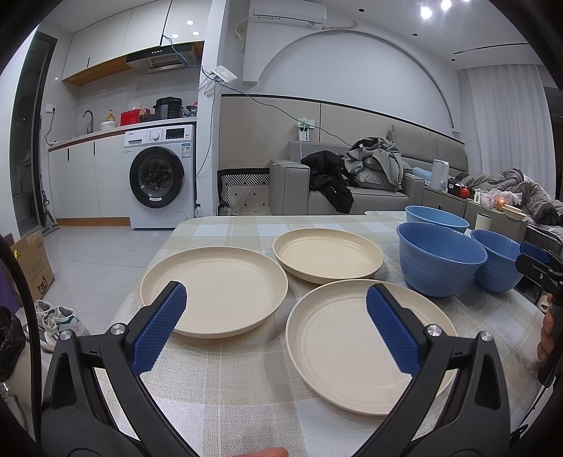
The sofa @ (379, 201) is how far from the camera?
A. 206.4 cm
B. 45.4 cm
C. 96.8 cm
A
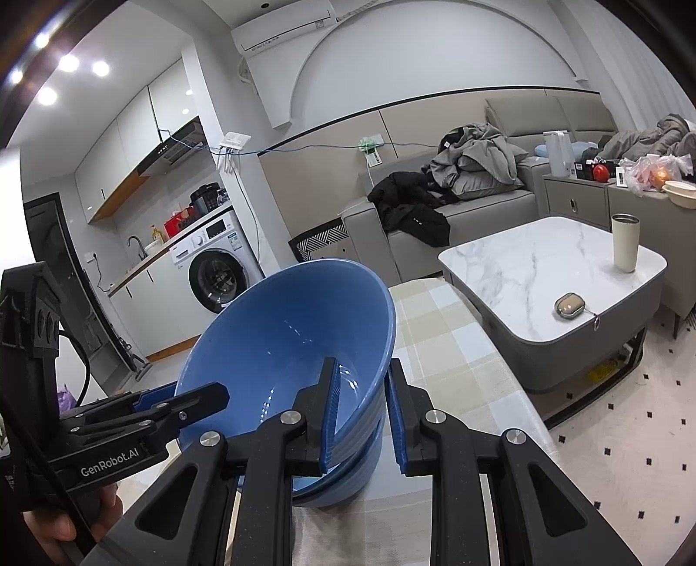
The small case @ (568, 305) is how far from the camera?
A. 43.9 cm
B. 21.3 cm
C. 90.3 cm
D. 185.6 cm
A
